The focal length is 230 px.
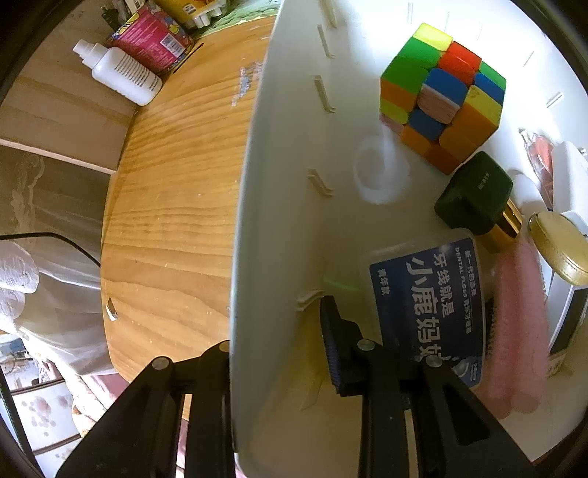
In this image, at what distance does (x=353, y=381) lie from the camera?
0.068m

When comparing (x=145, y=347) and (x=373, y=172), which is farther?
(x=145, y=347)

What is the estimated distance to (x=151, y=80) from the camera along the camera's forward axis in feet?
0.783

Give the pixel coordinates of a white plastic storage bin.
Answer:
(271,206)

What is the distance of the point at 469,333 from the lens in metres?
0.107

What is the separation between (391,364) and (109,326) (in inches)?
16.34

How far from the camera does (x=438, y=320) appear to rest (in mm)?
115

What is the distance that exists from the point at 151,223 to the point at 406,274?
0.277 m

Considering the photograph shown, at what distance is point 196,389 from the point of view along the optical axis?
58mm

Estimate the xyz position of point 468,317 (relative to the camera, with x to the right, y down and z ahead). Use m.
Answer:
(0.110, 0.046, 0.109)

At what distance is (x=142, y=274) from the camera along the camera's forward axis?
24.4 cm

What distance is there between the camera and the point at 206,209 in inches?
8.63

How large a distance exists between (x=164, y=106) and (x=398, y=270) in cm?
37.2

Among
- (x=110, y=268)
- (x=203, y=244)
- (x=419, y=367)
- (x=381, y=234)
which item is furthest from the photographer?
(x=110, y=268)

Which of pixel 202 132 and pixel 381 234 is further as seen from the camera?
pixel 202 132

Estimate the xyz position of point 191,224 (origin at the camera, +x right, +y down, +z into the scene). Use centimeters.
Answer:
(-11.1, -2.3, 22.4)

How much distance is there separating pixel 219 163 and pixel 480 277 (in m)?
0.251

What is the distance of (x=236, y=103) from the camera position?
0.720ft
